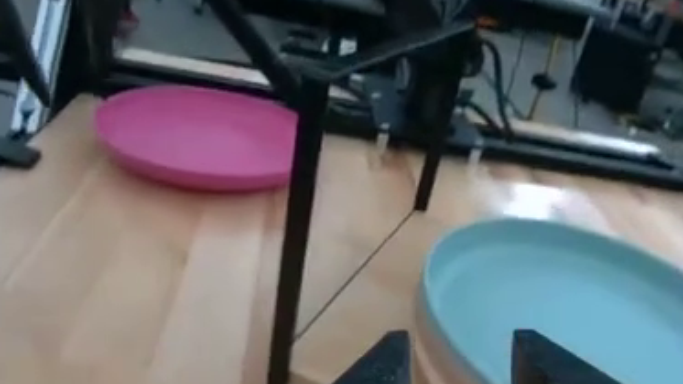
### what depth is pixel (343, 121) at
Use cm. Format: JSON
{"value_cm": 64.1}

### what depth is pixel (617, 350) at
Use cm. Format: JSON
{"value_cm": 27.9}

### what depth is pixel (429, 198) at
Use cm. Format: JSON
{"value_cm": 51.6}

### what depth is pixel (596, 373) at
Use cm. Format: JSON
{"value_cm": 8.1}

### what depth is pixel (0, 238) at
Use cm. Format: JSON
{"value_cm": 38.3}

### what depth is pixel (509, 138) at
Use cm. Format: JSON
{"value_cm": 68.4}

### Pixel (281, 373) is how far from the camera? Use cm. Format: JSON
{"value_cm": 26.1}

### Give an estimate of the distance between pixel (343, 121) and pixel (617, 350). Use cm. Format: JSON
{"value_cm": 41.5}

